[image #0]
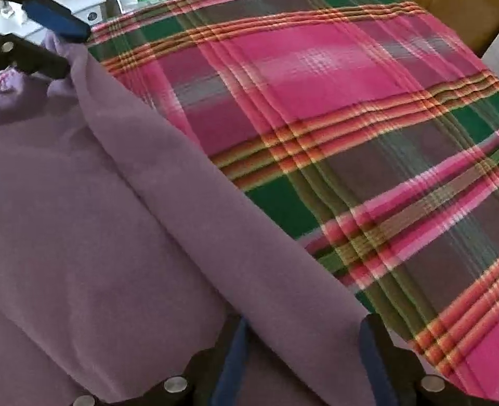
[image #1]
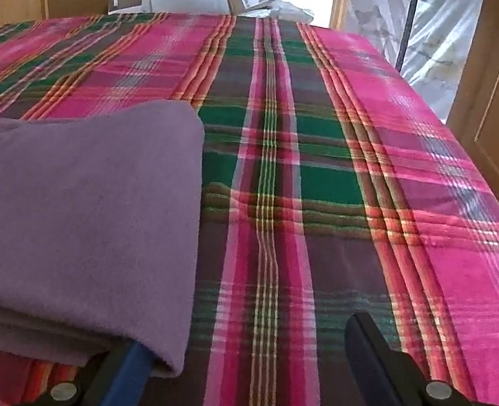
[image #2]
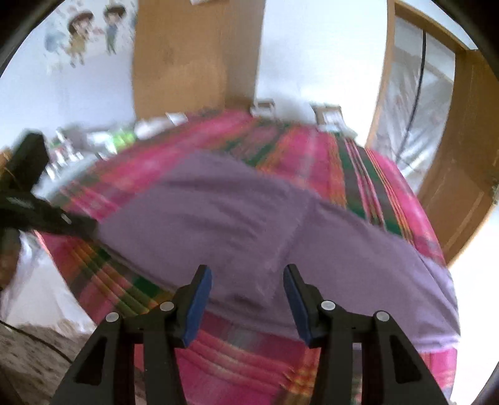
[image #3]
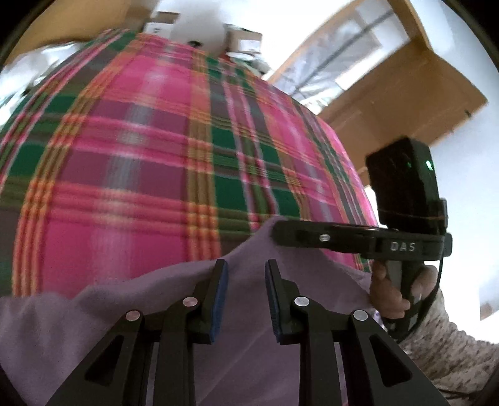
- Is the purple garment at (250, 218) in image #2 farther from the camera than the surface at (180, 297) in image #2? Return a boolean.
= True
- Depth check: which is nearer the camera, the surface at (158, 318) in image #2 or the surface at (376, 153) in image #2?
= surface at (158, 318) in image #2
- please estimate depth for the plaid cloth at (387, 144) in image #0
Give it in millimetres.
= 196
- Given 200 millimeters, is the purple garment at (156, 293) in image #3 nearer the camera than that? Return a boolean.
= True
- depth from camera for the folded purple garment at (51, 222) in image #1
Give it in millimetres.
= 129
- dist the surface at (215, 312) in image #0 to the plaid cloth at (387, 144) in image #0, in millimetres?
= 151
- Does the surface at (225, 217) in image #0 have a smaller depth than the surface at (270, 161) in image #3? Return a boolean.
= True
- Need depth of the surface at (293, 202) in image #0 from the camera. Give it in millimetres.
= 171
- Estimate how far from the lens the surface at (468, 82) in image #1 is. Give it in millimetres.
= 1645
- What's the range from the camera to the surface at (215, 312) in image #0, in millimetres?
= 130
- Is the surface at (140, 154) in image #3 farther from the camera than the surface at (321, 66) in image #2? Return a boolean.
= False
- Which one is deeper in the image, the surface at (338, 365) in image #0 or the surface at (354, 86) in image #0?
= surface at (354, 86) in image #0
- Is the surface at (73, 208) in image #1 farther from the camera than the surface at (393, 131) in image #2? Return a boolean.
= False
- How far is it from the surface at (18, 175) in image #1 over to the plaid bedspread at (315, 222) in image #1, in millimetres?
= 156
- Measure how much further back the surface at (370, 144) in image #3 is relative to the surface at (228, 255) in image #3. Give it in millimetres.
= 1138
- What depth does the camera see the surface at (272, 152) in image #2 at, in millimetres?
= 404
